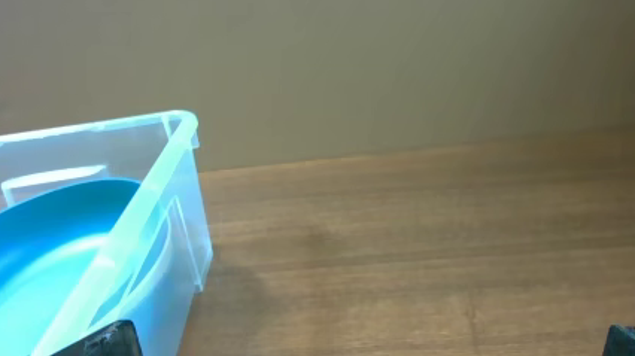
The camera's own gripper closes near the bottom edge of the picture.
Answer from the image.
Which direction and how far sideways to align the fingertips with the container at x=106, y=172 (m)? It comes to 0.254 m to the left.
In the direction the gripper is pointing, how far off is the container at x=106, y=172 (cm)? 32.1 cm along the approach axis.
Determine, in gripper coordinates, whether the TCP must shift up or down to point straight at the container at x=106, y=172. It's down.
